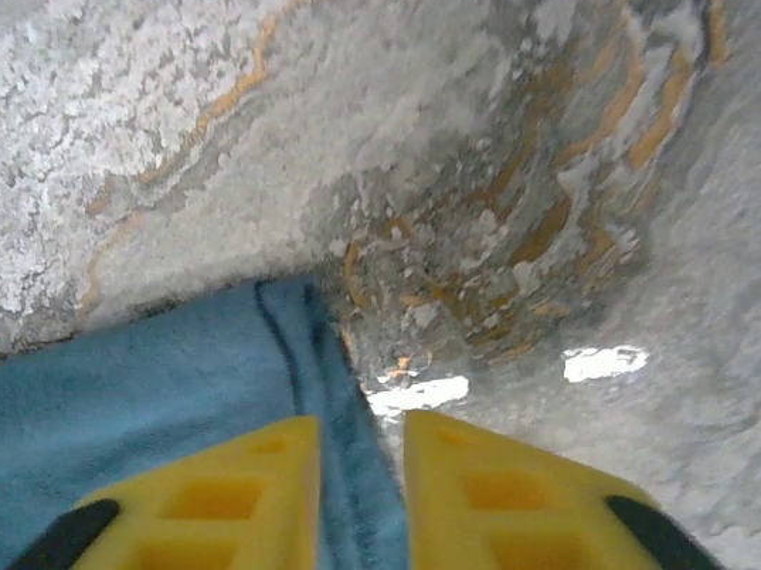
What about the blue cloth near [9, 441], within 2 inches of the jaw tips? Answer yes or no.

no

